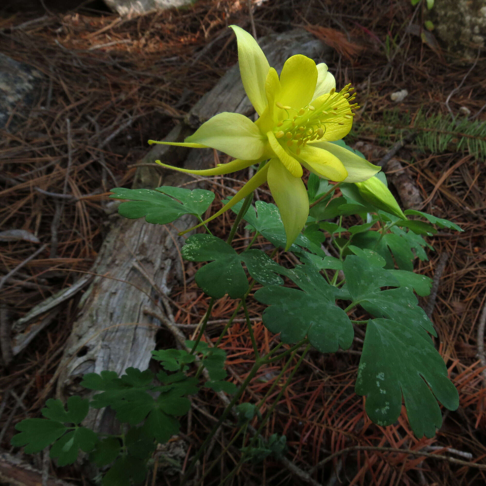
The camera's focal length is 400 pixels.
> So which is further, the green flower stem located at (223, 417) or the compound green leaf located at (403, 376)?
green flower stem
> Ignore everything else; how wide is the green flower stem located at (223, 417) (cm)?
0.2
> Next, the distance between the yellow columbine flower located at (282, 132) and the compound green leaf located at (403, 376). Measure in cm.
8.3
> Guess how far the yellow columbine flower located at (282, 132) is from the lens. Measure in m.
0.129
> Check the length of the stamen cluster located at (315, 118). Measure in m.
0.029
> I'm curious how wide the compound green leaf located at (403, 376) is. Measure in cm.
2.6
